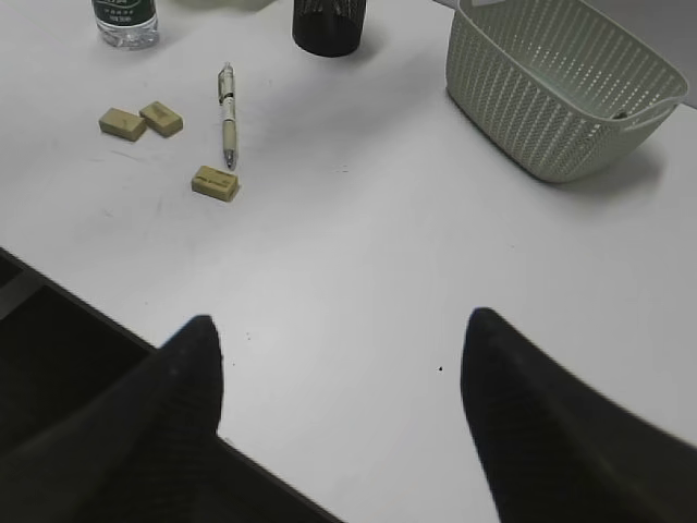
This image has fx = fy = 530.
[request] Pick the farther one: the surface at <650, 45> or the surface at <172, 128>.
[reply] The surface at <650, 45>.
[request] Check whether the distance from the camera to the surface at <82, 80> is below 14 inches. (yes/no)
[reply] no
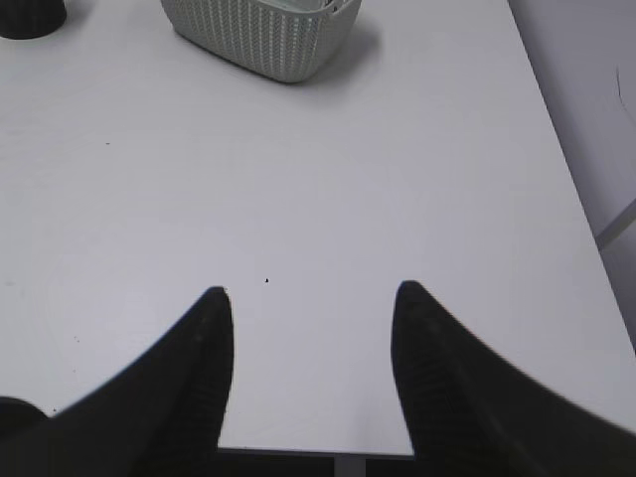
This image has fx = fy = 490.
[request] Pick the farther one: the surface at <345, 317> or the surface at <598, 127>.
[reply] The surface at <598, 127>.
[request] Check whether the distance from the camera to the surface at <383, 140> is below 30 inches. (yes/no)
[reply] yes
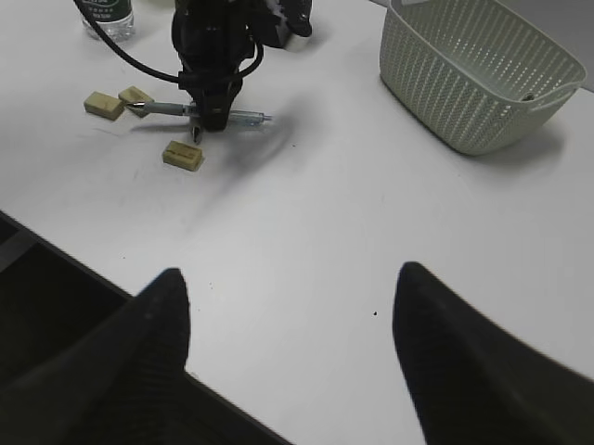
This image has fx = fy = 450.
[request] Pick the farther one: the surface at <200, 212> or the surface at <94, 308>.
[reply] The surface at <94, 308>.
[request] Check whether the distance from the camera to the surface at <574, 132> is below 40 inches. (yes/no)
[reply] yes
